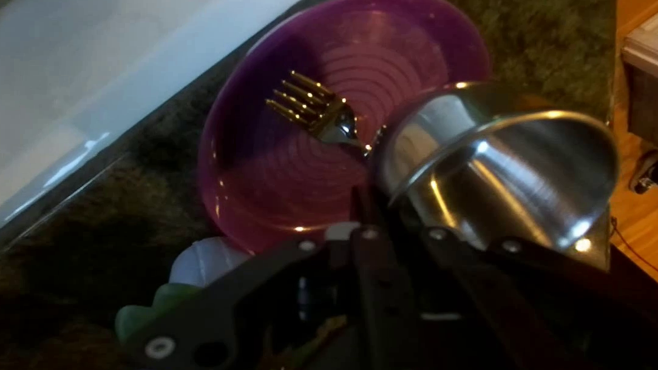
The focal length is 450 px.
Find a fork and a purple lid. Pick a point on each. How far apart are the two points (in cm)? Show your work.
Fork: at (322, 113), depth ≈ 25.1 cm
Purple lid: at (280, 174), depth ≈ 27.9 cm
Difference across the image ≈ 4.3 cm
Depth difference = 27.9 - 25.1 = 2.8 cm
Straight-line distance = sqrt(difference across the image^2 + depth difference^2) = sqrt(4.3^2 + 2.8^2) = 5.1 cm
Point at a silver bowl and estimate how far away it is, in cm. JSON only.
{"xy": [501, 162], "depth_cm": 18.8}
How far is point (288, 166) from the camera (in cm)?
27.8
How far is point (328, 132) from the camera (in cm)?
25.6
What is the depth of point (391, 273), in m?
0.102
